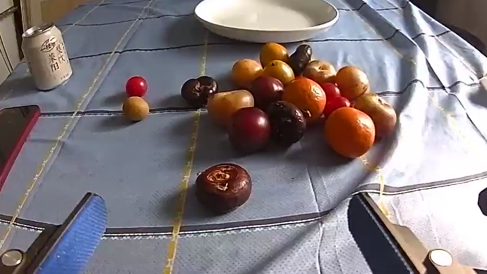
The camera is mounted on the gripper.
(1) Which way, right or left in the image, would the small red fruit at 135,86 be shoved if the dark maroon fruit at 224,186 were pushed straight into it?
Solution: left
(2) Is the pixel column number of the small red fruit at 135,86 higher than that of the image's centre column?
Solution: no
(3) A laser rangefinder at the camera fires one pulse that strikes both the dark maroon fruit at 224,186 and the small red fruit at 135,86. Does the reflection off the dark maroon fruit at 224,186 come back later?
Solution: no
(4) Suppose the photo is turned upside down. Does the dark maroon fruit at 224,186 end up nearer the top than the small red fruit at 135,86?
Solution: yes
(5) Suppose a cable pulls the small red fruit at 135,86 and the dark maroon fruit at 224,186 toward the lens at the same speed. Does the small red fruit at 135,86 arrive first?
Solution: no
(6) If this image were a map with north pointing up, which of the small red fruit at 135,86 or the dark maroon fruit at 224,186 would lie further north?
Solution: the small red fruit
